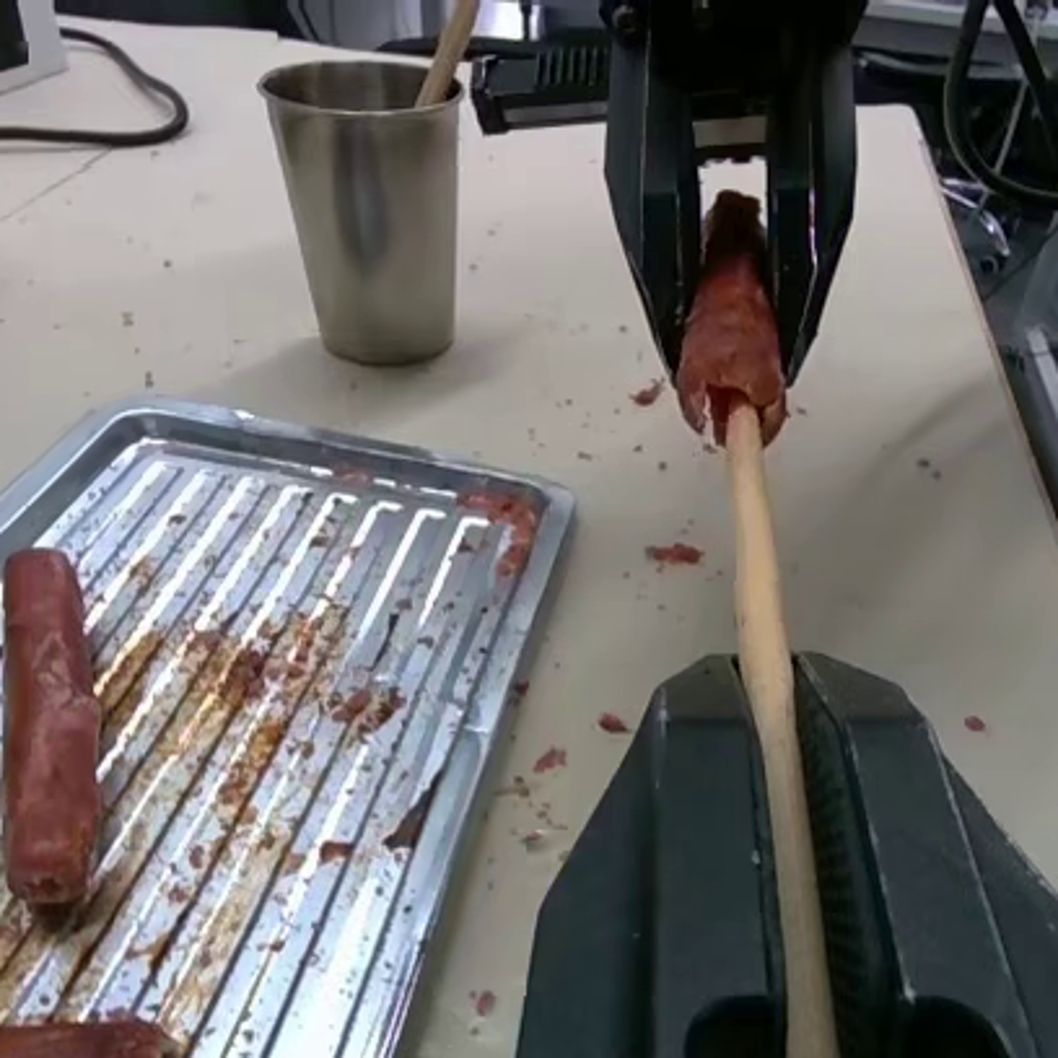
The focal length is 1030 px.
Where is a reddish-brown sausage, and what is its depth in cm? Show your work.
Location: (729, 348)
Opposite edges: (691, 317), (774, 317)
Apparent size = 774 - 691 = 83 px
True size ≈ 1.3 cm
Distance = focal length × true size / apparent size = 1030 × 1.3 / 83 = 16.1 cm
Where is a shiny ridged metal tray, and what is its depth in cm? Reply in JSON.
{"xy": [315, 602], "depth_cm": 25.9}
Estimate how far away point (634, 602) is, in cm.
27.0
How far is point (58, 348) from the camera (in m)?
0.355
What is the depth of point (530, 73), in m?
0.288
